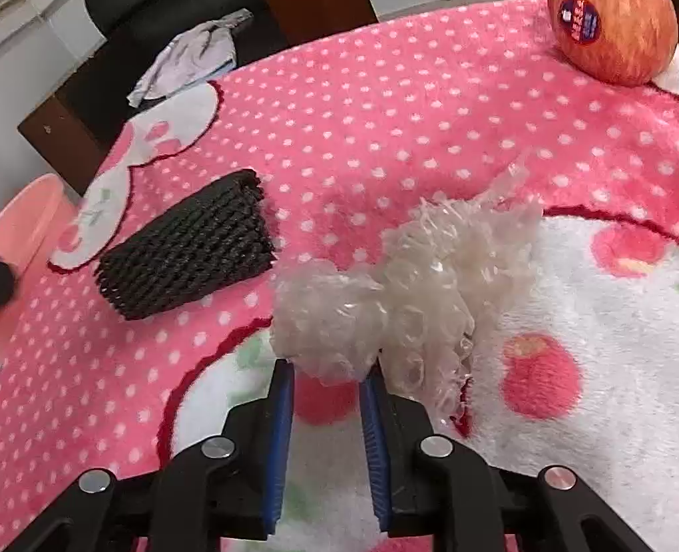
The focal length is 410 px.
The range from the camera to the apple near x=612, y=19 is 13.9 centimetres.
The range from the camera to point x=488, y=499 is 6.3 centimetres.
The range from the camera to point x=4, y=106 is 98.7 centimetres.
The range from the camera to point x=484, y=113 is 19.9 centimetres.
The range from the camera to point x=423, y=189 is 18.7 centimetres.
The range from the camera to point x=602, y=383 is 11.0 centimetres.
